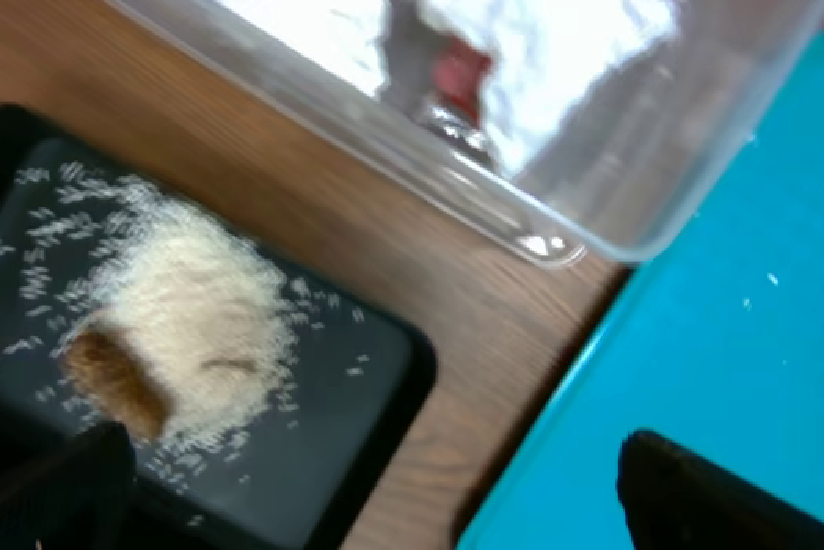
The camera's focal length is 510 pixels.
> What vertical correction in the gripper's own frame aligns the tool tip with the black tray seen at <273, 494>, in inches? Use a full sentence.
In the end effector's frame, the vertical correction needed to align with the black tray seen at <273, 494> is 7.1 in down.
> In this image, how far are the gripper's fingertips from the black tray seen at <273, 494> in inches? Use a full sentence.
The straight-line distance between the gripper tips and the black tray seen at <273, 494> is 9.3 in.
